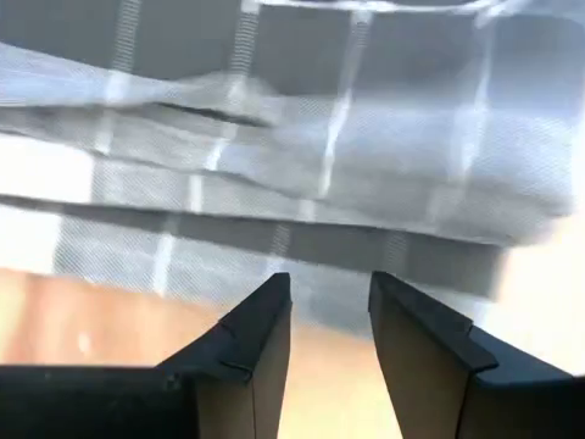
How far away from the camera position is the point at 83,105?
11.9cm

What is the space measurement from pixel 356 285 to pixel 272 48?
79 millimetres

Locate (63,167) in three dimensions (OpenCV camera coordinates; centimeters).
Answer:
(-7.1, -1.6, 12.0)

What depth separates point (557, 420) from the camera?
4.0cm

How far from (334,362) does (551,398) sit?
0.313 feet

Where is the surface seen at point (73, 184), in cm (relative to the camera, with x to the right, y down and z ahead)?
(-6.8, -1.1, 12.1)

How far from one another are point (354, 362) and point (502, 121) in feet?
0.288

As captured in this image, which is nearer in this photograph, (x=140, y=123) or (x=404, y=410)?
(x=404, y=410)

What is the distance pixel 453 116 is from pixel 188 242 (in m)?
0.089

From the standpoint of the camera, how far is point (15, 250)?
0.400ft

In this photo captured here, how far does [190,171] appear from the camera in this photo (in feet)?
0.400

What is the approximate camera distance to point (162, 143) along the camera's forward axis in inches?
4.78

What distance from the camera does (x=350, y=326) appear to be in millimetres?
128

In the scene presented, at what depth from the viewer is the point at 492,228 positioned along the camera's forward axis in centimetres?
12.0

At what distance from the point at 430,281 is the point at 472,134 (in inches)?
1.79

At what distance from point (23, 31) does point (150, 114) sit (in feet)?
0.156

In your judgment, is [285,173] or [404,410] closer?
[404,410]

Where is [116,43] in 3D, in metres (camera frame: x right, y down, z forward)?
(-0.055, -0.055, 0.121)

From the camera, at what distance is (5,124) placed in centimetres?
12.0

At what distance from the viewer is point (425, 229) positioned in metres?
0.121
